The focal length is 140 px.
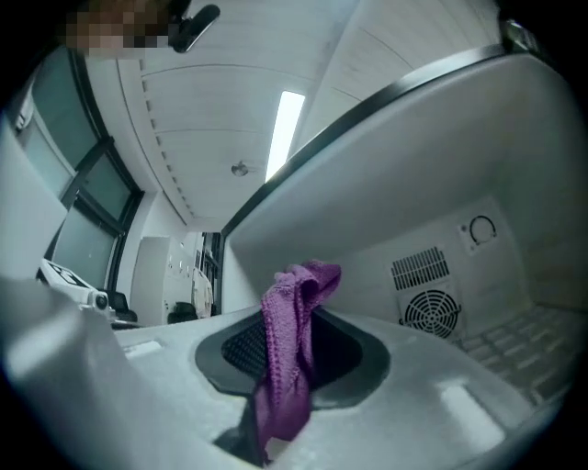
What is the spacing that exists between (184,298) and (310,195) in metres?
2.161

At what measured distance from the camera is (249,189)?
7.285ft

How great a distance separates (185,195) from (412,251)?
2.912 meters

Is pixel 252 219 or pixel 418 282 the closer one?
pixel 252 219

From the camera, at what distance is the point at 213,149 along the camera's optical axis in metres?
1.462

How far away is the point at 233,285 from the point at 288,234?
0.088 m

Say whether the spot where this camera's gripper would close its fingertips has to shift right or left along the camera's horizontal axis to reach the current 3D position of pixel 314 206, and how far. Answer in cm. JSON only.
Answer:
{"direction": "right", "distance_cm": 2.3}

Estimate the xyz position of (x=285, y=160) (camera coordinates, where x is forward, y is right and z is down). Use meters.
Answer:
(1.423, -0.115, -0.847)

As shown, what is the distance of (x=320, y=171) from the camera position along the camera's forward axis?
0.287ft

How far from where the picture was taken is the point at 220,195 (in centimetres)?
223.0

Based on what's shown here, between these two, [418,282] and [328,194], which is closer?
[328,194]

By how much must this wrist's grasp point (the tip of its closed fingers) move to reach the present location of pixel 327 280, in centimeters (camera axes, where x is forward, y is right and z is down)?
(-0.9, 3.0, -2.1)

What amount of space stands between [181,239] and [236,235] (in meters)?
3.034

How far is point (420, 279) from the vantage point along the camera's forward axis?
16.6 cm

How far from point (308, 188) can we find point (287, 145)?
1467mm

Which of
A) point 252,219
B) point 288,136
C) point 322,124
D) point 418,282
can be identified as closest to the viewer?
point 252,219

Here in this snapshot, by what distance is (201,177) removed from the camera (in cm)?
180.9

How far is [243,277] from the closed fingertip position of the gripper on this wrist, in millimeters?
78

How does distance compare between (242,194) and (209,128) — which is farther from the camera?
(242,194)

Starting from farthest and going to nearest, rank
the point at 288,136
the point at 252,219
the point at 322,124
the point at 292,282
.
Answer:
the point at 322,124 > the point at 288,136 > the point at 252,219 > the point at 292,282

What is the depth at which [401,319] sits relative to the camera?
0.549 feet

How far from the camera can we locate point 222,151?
1531 mm

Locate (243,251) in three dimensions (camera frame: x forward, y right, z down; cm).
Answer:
(16.6, -6.5, 1.8)

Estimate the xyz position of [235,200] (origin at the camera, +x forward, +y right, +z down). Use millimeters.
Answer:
(2407, -1108, -665)

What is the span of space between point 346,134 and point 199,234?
410.9 cm

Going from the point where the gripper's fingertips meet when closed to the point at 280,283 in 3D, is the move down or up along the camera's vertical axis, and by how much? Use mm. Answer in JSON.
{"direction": "up", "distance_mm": 21}

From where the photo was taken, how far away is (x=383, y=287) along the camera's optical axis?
0.669 feet
